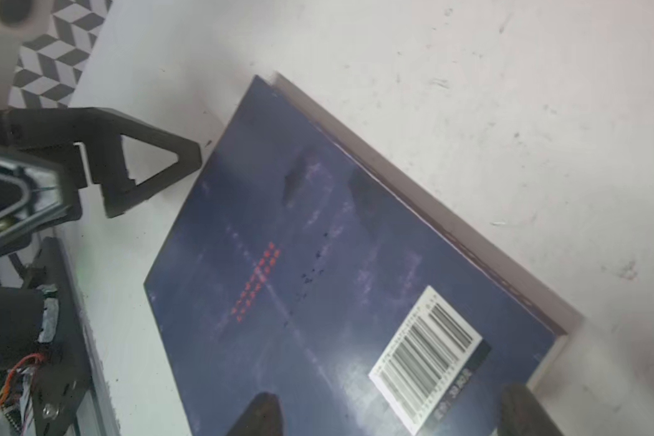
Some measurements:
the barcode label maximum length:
3.9 cm
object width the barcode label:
2.4 cm
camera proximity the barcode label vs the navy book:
The barcode label
